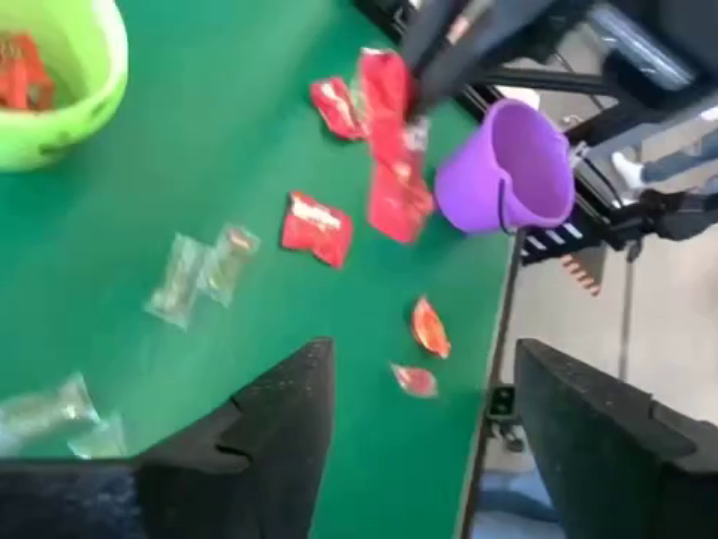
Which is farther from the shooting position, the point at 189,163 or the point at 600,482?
the point at 189,163

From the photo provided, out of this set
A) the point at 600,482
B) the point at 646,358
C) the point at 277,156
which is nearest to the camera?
the point at 600,482

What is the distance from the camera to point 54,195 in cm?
40.8

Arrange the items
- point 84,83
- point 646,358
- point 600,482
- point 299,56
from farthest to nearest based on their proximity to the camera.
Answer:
point 646,358, point 299,56, point 84,83, point 600,482

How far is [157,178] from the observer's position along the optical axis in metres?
0.459

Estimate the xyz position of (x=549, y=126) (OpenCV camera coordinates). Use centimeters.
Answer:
(25.1, -18.8, 62.4)

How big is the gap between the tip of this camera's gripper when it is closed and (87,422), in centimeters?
36.3

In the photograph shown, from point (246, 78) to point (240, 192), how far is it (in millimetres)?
137

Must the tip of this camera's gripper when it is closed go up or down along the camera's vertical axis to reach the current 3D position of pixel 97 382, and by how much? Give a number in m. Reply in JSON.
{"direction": "down", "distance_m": 0.069}

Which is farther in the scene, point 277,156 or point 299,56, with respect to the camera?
point 299,56

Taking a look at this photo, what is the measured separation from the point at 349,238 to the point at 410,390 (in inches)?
7.36

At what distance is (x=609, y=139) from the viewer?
2.347 feet

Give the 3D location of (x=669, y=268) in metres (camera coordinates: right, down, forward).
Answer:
(1.935, -0.005, 2.906)

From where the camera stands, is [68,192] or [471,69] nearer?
[471,69]

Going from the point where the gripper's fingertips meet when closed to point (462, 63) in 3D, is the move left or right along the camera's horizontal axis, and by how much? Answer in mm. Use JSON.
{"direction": "right", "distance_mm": 25}

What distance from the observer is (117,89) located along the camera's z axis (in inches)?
13.79

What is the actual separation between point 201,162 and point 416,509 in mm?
433

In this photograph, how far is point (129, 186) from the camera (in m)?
0.443

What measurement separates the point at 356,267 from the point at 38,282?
304mm

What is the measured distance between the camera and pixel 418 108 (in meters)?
0.192

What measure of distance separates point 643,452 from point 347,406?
18.44 inches

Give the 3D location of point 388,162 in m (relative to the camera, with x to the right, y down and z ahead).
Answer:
(0.011, -0.040, 0.181)

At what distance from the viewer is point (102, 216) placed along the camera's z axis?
0.424 meters

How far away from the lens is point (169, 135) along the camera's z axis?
476 mm

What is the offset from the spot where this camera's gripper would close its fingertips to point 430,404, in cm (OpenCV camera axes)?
(7.0, 14.2, 46.5)

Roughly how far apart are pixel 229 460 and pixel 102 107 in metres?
0.352

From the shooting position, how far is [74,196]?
416 mm
